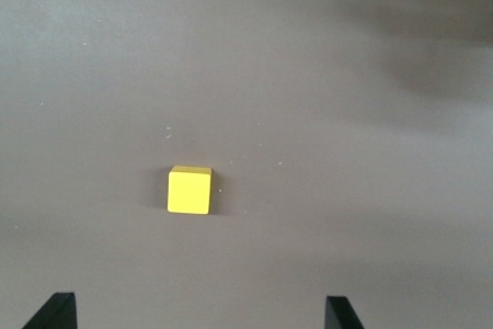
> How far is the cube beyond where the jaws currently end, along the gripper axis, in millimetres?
343 millimetres
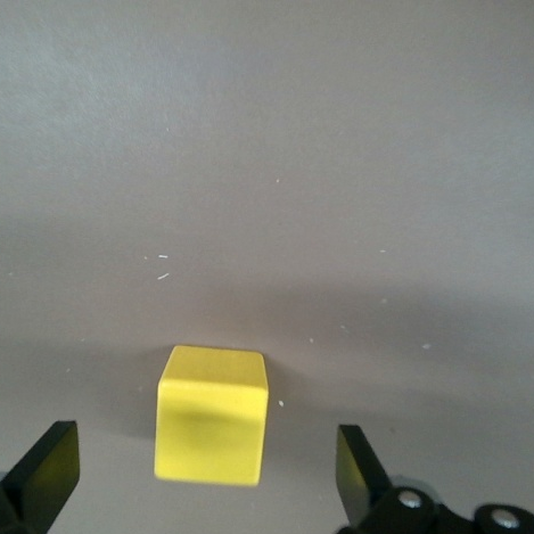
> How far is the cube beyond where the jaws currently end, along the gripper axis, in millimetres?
35 millimetres
